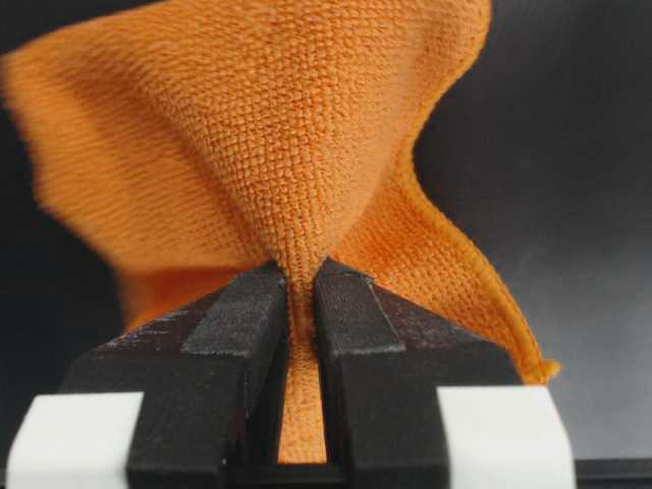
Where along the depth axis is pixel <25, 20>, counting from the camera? About 6.9 in from the camera.
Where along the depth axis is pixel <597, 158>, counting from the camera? About 7.3 in from the camera.
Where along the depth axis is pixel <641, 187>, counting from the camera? About 7.4 in from the camera.
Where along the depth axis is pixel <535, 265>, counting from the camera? About 7.7 in from the camera.
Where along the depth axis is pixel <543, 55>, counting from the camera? About 7.0 in from the camera.
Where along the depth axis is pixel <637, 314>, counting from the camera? About 7.8 in from the camera.
